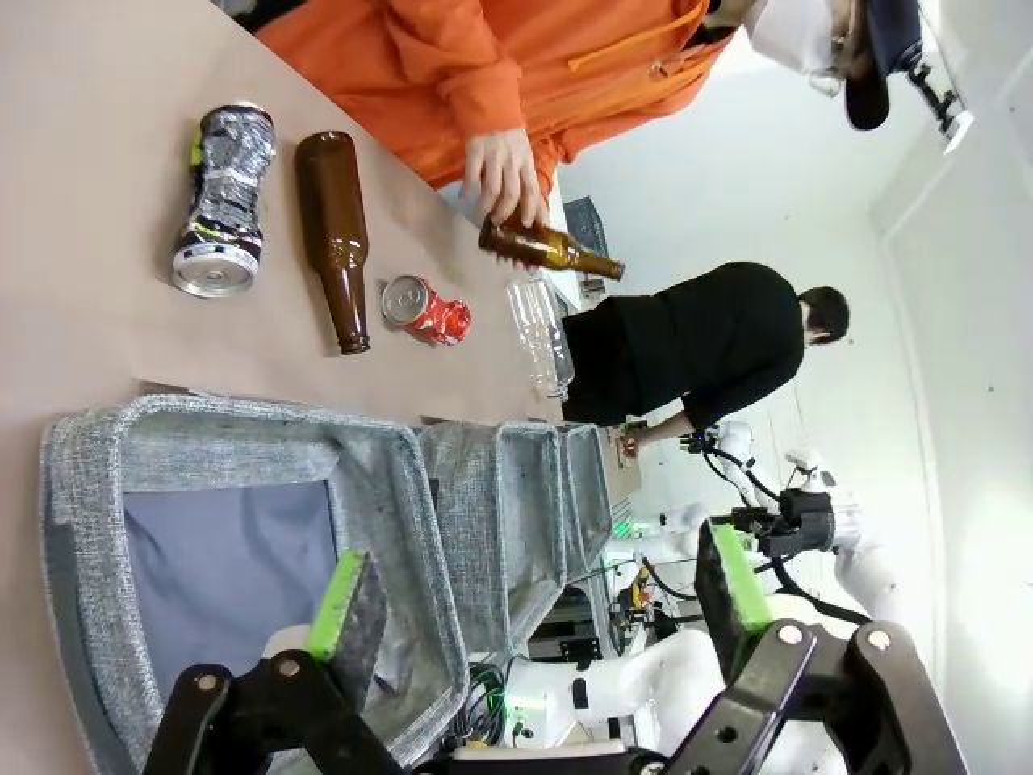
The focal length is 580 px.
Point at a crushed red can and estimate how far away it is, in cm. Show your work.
Location: (410, 305)
Opposite edges: (417, 332), (433, 291)
Size in the image = sqrt((433 - 417)^2 + (332 - 291)^2) = 44 px
Actual size ≈ 4.6 cm
Distance = focal length * actual size / size in the image = 580 * 4.6 / 44 = 60.6 cm
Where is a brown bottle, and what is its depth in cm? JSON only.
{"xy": [325, 157], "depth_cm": 45.0}
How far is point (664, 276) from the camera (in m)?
4.027
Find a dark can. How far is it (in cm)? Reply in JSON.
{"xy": [217, 257], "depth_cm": 30.6}
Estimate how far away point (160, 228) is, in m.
0.311
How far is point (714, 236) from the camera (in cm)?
386.9
